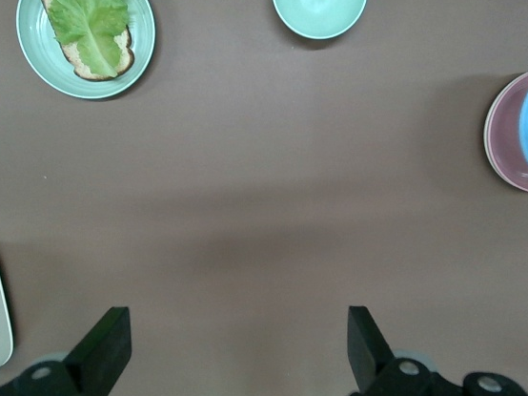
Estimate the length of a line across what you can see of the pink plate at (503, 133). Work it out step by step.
Real span ≈ 17.7 cm
Edges: (511, 81), (523, 190)
Span in the image = sqrt((523 - 511)^2 + (190 - 81)^2) = 110 px
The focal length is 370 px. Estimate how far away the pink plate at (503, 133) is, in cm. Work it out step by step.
Distance = focal length * real span / span in the image = 370 * 17.7 / 110 = 59.5 cm
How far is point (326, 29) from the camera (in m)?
0.550
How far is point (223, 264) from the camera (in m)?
0.626
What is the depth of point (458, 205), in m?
0.620
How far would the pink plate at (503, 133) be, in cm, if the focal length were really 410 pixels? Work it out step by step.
Distance = focal length * real span / span in the image = 410 * 17.7 / 110 = 66.0 cm
